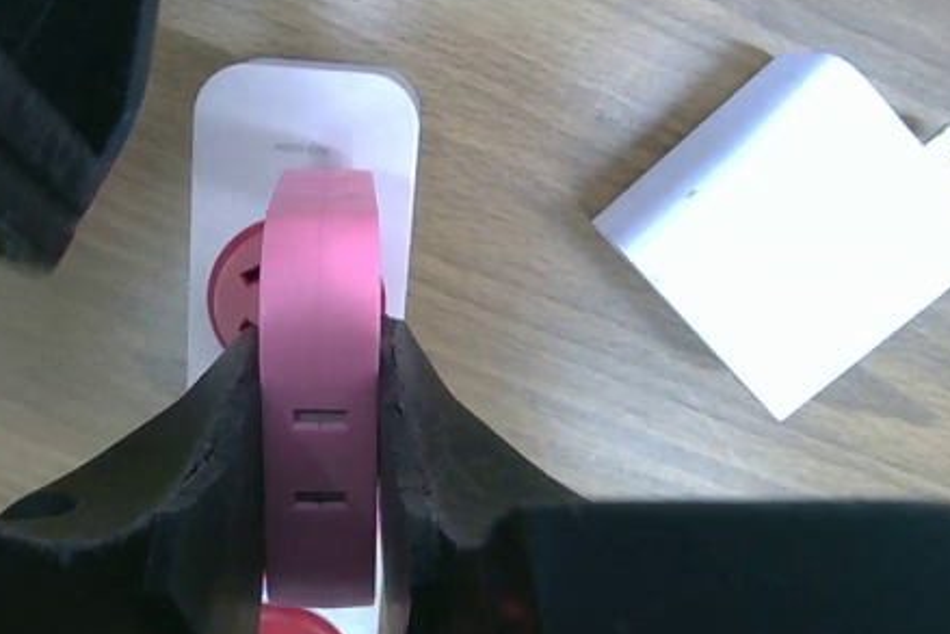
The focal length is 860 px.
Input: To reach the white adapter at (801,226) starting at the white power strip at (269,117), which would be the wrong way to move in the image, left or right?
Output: left
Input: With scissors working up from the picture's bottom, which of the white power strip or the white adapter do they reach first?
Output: the white adapter
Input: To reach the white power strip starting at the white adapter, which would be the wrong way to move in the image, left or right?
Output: right
